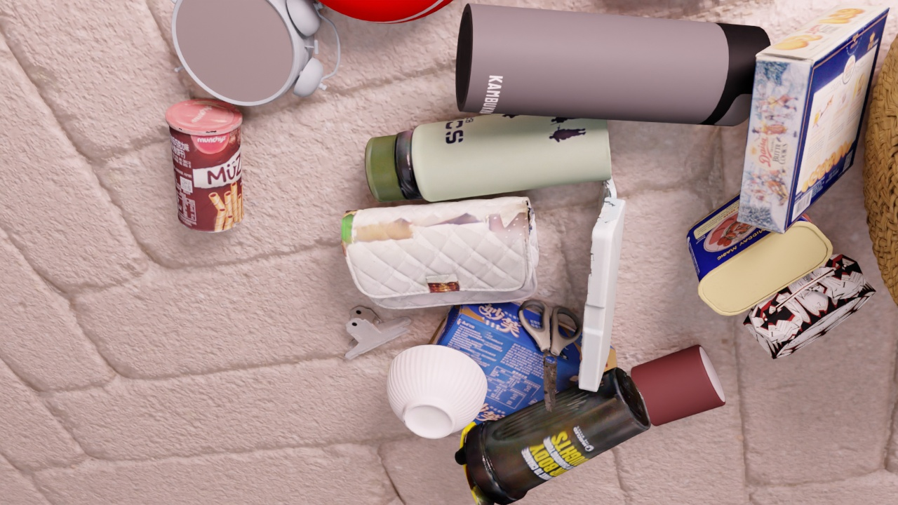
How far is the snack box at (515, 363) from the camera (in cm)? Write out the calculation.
Endpoints: (430, 342), (581, 342)
Physical size ≈ 18.3 cm
Apparent size = 581 - 430 = 151 px
Focal length ≈ 640 px
Depth = focal length · physical size / apparent size = 640 · 18.3 / 151 = 77.6 cm
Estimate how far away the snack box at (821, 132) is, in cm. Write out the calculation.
Endpoints: (833, 10), (780, 232)
Physical size ≈ 18.7 cm
Apparent size = √((833 - 780)² + (232 - 10)²) = 228 px
Depth = focal length · physical size / apparent size = 640 · 18.7 / 228 = 52.5 cm
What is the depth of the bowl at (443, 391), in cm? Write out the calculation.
Endpoints: (386, 389), (487, 389)
Physical size ≈ 11.4 cm
Apparent size = 487 - 386 = 101 px
Depth = focal length · physical size / apparent size = 640 · 11.4 / 101 = 72.2 cm
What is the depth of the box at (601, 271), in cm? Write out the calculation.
Endpoints: (612, 179), (590, 391)
Physical size ≈ 21.2 cm
Apparent size = √((612 - 590)² + (391 - 179)²) = 213 px
Depth = focal length · physical size / apparent size = 640 · 21.2 / 213 = 63.7 cm
